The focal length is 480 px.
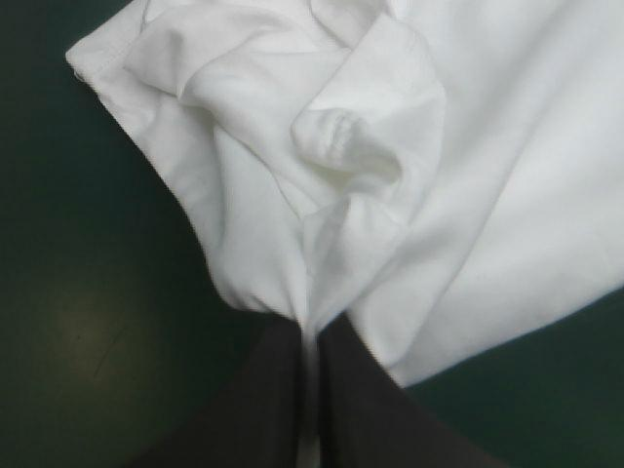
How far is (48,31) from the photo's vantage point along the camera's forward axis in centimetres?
26.5

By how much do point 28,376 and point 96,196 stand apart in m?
0.105

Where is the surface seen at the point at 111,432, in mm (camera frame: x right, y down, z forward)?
(-107, 121, 266)

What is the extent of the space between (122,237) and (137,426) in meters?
0.104

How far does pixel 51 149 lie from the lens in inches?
10.45

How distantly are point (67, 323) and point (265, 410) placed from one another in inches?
9.25

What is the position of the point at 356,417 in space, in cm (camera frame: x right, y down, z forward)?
(0.7, 3.0, 7.0)

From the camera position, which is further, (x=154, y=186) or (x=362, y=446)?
(x=154, y=186)

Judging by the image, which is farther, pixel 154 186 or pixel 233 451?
pixel 154 186

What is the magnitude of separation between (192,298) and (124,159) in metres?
0.086

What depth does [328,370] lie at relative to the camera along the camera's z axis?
87 millimetres

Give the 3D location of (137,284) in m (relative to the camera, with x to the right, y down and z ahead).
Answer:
(-0.094, 0.041, 0.268)

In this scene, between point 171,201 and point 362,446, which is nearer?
point 362,446

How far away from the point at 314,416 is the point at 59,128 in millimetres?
227

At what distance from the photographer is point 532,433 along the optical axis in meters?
0.279

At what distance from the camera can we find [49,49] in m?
0.265

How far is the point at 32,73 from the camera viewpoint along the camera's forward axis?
26.4cm

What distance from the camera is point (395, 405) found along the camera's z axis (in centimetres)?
7.4

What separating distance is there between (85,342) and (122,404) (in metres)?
0.039

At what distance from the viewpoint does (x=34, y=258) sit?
0.268m

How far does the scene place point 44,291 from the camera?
0.268 m
